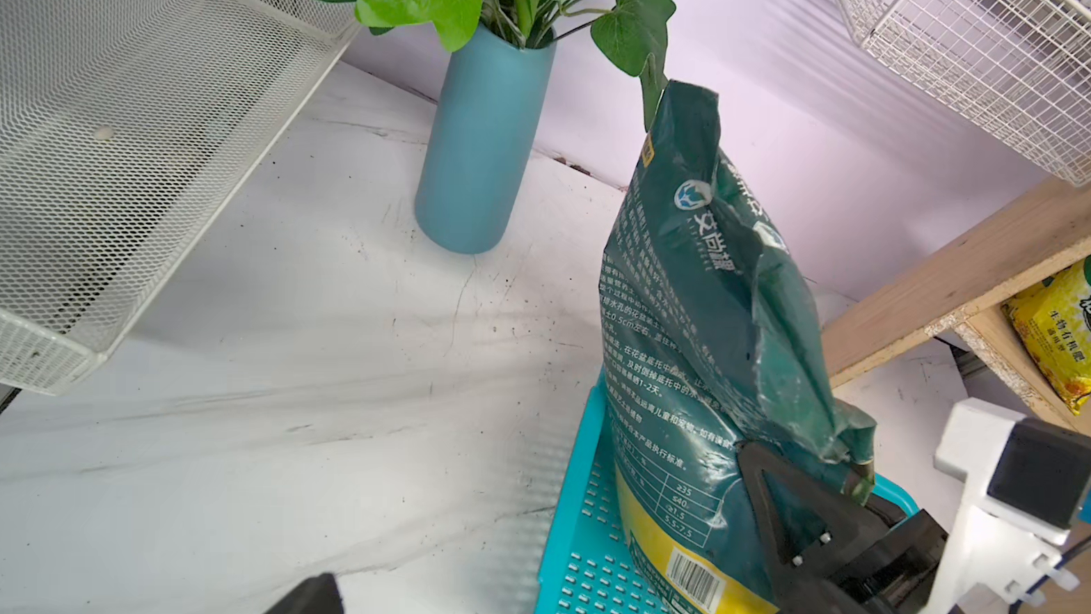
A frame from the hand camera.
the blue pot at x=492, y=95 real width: 8 cm.
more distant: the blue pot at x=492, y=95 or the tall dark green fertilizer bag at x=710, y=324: The blue pot.
